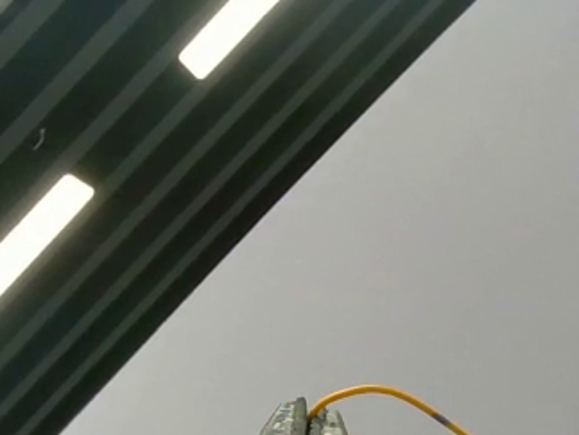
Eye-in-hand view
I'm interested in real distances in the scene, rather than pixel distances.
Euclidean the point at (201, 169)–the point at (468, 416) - 1379 millimeters.
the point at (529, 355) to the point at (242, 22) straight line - 1301 millimeters.
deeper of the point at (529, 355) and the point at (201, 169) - The point at (201, 169).
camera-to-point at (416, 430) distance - 677 millimeters.
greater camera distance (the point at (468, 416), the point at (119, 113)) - The point at (119, 113).
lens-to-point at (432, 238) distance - 747 millimeters.
